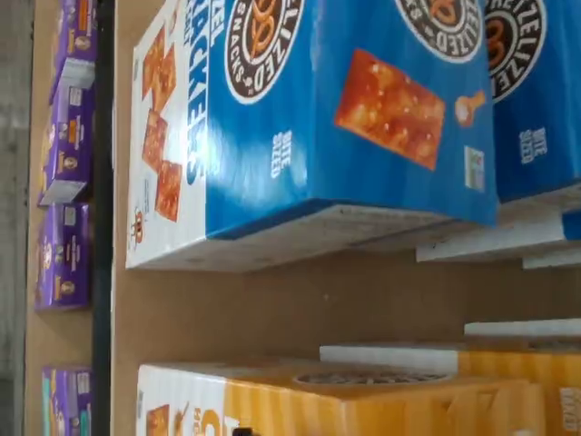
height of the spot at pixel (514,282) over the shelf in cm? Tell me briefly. Its height is 0.0cm.
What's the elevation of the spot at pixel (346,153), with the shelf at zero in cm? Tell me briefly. Its height is 21.4cm.
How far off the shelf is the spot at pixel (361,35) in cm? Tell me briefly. Its height is 21.5cm.
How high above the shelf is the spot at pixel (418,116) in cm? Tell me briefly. Its height is 21.7cm.
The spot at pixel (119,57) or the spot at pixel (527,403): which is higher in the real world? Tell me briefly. It's the spot at pixel (527,403).
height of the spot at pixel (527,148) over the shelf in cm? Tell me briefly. It's 18.8cm up.
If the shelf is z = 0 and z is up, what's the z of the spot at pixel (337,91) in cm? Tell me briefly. It's 21.3cm up.
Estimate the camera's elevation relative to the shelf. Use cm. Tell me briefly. The camera is at 33.2cm.
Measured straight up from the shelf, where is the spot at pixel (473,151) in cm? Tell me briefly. It's 21.5cm up.
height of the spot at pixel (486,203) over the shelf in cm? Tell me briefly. It's 21.4cm up.
